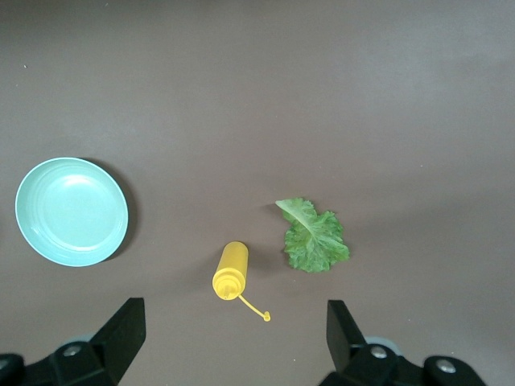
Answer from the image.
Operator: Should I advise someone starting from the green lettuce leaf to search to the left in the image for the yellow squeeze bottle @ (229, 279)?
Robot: yes
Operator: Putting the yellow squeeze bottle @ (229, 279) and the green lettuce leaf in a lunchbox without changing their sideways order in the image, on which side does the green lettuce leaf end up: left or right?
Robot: right
